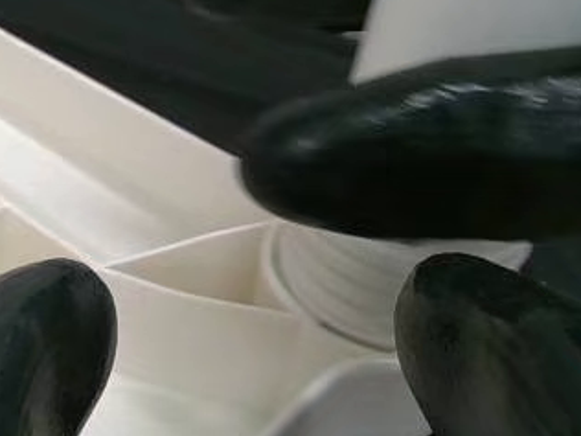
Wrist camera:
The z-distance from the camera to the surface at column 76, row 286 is 0.09 m.
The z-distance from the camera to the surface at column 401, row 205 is 0.09 m.
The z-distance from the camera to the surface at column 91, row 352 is 0.09 m.
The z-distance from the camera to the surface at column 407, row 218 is 0.09 m.
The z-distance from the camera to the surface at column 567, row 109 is 0.09 m.
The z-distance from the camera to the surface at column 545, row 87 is 0.09 m.
